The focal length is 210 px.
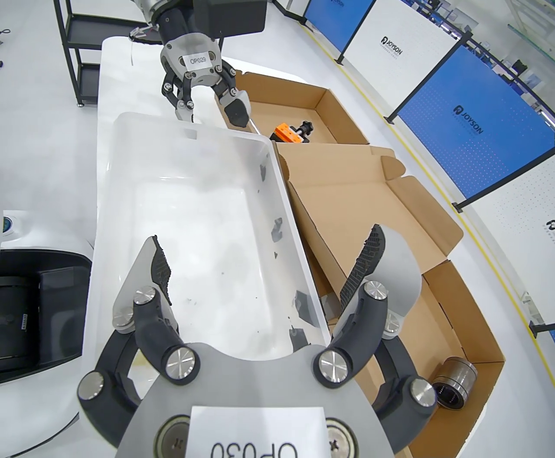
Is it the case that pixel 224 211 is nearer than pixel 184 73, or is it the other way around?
pixel 184 73

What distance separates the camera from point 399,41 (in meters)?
2.34

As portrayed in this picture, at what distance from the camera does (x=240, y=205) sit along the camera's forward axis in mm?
349

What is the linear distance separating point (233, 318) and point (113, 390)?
21.3 cm

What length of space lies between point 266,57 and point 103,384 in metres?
3.00

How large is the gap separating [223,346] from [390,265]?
231 millimetres

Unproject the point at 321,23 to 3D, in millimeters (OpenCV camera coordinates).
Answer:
(998, -3378, 3211)

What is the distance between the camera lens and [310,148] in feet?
1.28

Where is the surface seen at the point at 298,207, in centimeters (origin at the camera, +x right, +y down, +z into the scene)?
(4.7, -2.5, 27.9)

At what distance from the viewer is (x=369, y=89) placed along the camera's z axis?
2.77 m

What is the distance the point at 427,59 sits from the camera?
2.13 m

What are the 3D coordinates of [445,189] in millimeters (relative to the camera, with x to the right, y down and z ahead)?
(2089, -435, 2242)

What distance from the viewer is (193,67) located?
25.9cm

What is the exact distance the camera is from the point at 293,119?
1.762 ft

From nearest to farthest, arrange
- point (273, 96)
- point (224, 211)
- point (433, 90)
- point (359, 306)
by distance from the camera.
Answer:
point (359, 306) < point (224, 211) < point (273, 96) < point (433, 90)

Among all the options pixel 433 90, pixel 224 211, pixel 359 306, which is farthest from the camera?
pixel 433 90

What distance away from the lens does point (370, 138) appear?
2.20 meters

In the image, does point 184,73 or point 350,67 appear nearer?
point 184,73

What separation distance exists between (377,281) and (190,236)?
0.26m

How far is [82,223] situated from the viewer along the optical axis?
0.92 m

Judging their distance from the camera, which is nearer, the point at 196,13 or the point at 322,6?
the point at 196,13

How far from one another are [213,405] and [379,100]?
3.54 meters

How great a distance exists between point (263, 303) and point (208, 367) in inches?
9.34
